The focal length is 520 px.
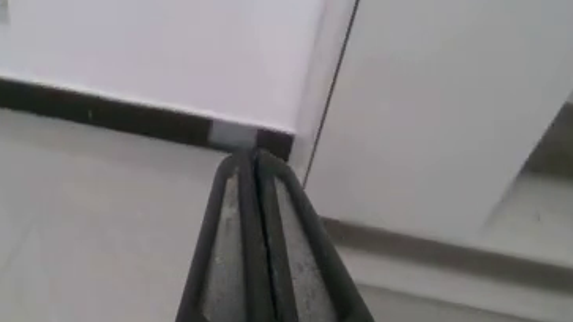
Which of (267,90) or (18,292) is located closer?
(18,292)

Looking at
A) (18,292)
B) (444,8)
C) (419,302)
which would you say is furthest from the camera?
(419,302)

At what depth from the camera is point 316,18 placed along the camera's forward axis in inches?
33.38

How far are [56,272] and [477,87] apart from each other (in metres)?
0.63

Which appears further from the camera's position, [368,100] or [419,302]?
[419,302]

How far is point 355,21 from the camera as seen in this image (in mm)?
567

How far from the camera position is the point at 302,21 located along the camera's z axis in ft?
2.79

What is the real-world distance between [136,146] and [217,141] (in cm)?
15.7

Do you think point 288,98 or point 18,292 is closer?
point 18,292

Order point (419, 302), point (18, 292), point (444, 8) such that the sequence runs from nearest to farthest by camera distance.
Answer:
point (444, 8) < point (18, 292) < point (419, 302)

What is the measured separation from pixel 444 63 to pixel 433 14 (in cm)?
6.0

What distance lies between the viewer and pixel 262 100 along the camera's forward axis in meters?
0.94

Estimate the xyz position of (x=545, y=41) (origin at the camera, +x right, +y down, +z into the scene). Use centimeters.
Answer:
(26.1, -12.1, 57.3)

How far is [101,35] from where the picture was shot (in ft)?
2.86

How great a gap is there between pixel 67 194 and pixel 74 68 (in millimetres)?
240

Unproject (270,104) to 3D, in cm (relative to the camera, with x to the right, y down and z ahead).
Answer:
(-3.4, -10.2, 95.1)

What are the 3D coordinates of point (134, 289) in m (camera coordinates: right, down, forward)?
(-0.233, 0.197, 0.751)

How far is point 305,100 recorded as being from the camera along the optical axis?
0.87 metres

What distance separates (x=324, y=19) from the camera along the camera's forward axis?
765 millimetres

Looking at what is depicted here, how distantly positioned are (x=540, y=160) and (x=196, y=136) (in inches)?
23.36

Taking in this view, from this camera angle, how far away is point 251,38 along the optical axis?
0.87 metres

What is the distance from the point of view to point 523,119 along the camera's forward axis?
62.9cm

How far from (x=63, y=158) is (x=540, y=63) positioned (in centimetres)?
75.3
